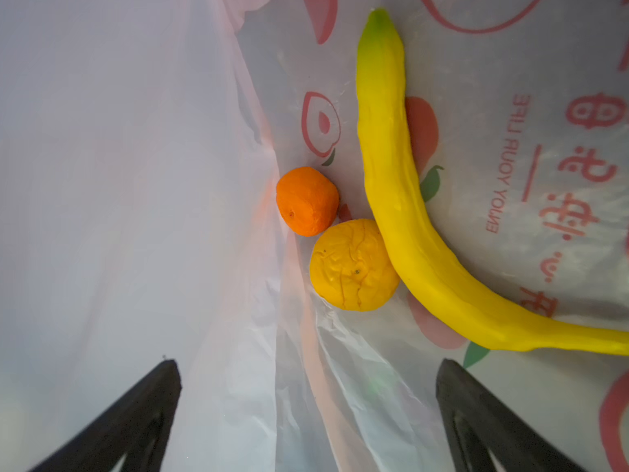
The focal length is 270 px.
(1) Which of the banana and the bag at 546,109 is the closer one to the gripper's fingertips?
Solution: the banana
(2) In terms of the image's left and right, which way does the yellow-orange fruit at 354,264 go to reach the bag at 546,109?
Solution: right
(3) In the image, is the banana up or down from the yellow-orange fruit at 354,264?
Solution: up
(4) relative to the camera, is the bag at 546,109 farther or closer than the yellow-orange fruit at 354,264?
Solution: closer
